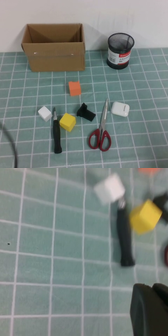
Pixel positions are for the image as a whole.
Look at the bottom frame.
(1) is the white block near (109,188) over 10 centimetres wide
Reply YES or NO.
Solution: NO
(2) If I drew a straight line from the white block near (109,188) to the yellow block near (145,217), how long would it be? I need it in cm. No need to be exact. Digits only.
Solution: 8
